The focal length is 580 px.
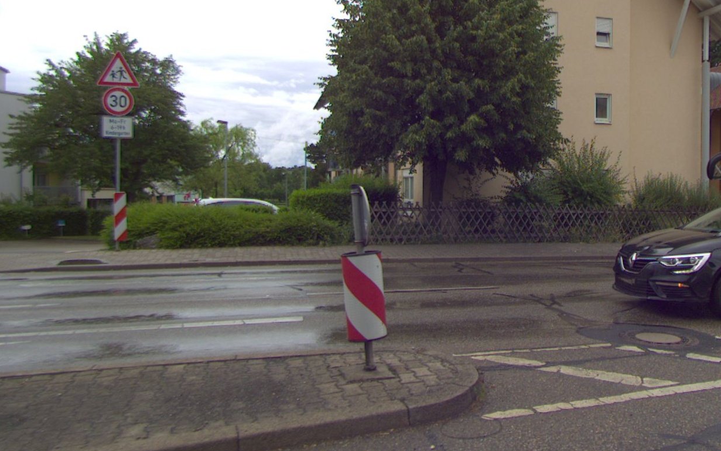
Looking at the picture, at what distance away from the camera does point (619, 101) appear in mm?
20575

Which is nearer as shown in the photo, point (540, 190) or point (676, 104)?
point (540, 190)

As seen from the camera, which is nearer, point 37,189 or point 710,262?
point 710,262

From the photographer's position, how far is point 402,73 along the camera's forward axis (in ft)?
47.2

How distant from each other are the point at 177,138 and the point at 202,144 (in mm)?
2790

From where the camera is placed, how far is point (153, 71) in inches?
1436

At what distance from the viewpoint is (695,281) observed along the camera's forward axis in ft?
21.7

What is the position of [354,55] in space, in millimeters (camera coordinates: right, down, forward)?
(-124, -4143, 14582)

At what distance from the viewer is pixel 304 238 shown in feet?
46.8

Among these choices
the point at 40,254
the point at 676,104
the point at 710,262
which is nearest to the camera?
the point at 710,262

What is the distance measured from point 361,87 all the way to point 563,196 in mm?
7294

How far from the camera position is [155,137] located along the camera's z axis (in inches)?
1400

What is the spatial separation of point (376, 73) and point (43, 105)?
26037 mm

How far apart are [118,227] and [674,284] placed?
1118 cm

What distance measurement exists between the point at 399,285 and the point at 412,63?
210 inches

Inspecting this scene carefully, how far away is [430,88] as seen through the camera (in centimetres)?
1349

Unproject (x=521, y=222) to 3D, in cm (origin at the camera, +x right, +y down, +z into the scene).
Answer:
(459, -8, 1597)

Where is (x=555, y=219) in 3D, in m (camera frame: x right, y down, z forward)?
(6.18, -0.18, 17.64)

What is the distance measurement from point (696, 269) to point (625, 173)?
53.2 feet

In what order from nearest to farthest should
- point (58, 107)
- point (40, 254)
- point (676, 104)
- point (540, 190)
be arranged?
point (40, 254) < point (540, 190) < point (676, 104) < point (58, 107)

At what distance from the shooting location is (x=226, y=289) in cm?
1418

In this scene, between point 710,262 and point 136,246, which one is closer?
point 710,262

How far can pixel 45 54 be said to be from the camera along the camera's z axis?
3636cm
